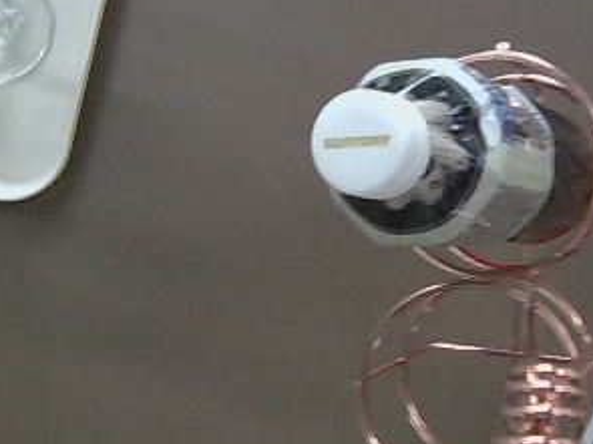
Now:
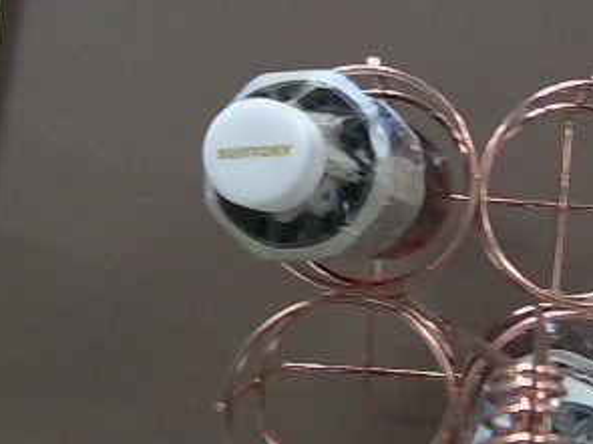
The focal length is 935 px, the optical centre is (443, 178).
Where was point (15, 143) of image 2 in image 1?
[142, 9]
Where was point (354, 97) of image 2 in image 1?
moved
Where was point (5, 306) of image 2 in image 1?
[123, 161]
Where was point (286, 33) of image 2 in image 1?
out of view
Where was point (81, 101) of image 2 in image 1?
out of view
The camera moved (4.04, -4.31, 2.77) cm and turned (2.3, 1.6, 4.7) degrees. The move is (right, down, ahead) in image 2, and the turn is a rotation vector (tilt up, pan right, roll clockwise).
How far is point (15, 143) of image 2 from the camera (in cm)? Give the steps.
In image 1: (142, 9)
Lens distortion: small
Corrected for the turn = (142, 9) rotated by (-2.3, -1.6, -4.7) degrees = (103, 72)
Parallax in x = 103 - 15 = 88 px
Pixels from centre = 103 - 443 = -340 px
Depth = (focal length * move right - pixels from centre * move ahead) / parallax = (935 * 4.04 - (-340) * 2.77) / 88 = (3777.4 - (-941.8)) / 88 = 4719.2 / 88 = 53.6 cm
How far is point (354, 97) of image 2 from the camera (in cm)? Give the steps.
In image 1: it moved, so can't triangulate
Estimated depth ≈ 30.5 cm
